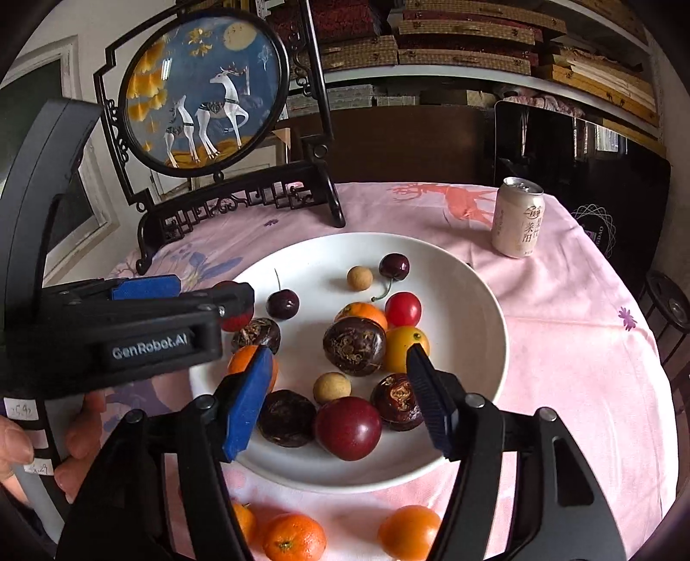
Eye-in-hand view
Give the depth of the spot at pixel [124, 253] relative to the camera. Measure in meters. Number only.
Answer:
0.972
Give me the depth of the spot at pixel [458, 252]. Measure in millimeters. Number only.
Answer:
306
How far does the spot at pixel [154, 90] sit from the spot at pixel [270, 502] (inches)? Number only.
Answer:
21.6
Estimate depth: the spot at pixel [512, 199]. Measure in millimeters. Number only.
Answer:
247
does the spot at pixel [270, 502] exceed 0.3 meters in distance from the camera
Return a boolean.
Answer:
false
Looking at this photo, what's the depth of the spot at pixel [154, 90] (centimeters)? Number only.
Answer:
26.6
